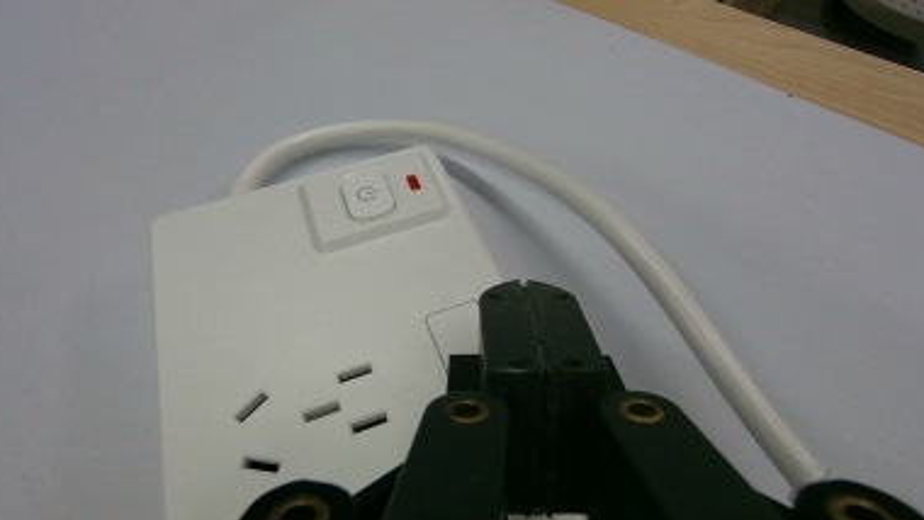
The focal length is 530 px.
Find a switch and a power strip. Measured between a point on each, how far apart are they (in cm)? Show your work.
Switch: at (370, 200), depth ~ 14.7 cm
Power strip: at (322, 273), depth ~ 13.6 cm
Difference in the image plane ~ 2.3 cm
Depth difference = 14.7 - 13.6 = 1.1 cm
Straight-line distance = sqrt(difference in the image plane**2 + depth difference**2) = sqrt(2.3**2 + 1.1**2) = 2.5 cm
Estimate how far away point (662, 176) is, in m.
0.191
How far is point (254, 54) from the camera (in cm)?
24.2
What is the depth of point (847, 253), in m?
0.169
